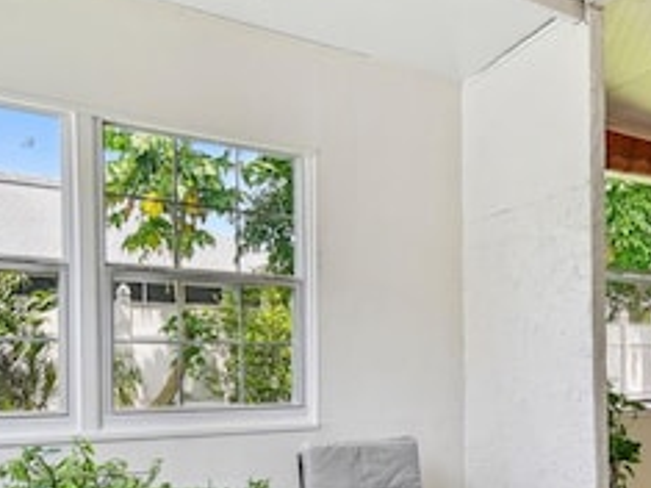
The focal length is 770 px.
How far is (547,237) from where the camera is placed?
11.7 ft

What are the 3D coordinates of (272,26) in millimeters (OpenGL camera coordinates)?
(-196, 974, -3913)

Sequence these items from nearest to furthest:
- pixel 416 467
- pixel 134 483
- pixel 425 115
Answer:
pixel 134 483, pixel 416 467, pixel 425 115

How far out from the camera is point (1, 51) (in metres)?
3.47

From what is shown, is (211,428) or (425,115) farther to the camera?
(425,115)

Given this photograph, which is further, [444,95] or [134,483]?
[444,95]

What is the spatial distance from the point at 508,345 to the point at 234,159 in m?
1.59

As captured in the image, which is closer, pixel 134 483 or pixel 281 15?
pixel 134 483

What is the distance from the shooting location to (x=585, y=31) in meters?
3.47

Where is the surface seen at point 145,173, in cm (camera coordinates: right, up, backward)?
(-75, 28, -373)

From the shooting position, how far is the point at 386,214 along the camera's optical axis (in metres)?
4.07

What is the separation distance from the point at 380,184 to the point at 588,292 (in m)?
1.27

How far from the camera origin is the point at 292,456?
3.64 metres

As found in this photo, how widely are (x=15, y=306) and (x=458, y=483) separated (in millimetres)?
2235

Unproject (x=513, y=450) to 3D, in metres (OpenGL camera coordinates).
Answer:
(0.94, -1.02, -3.63)

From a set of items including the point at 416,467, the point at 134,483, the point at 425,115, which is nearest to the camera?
the point at 134,483

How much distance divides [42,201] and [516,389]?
2245 millimetres

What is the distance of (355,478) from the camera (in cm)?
334

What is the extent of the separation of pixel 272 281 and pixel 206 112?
0.81m

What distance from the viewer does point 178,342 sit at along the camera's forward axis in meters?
3.66

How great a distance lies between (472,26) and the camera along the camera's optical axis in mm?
3756

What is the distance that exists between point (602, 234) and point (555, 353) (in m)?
0.58

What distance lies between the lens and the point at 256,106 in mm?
3889
